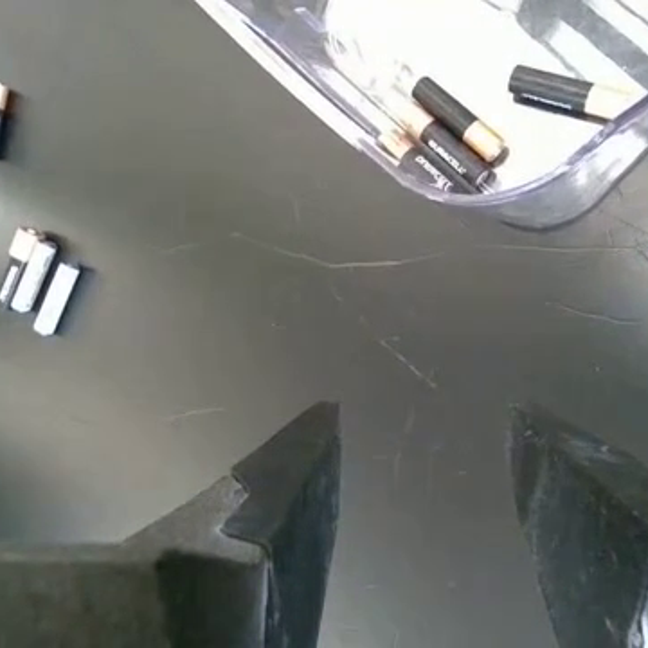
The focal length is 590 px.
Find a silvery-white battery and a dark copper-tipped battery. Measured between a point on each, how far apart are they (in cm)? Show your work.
Silvery-white battery: pixel (56, 299), depth ≈ 32.0 cm
Dark copper-tipped battery: pixel (436, 99), depth ≈ 23.1 cm
Gap in the image plane ≈ 21.1 cm
Depth gap = 32.0 - 23.1 = 8.9 cm
Distance = √(gap in the image plane² + depth gap²) = √(21.1² + 8.9²) = 22.9 cm
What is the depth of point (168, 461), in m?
0.30
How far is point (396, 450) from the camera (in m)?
0.25
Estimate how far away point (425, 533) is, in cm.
24.3
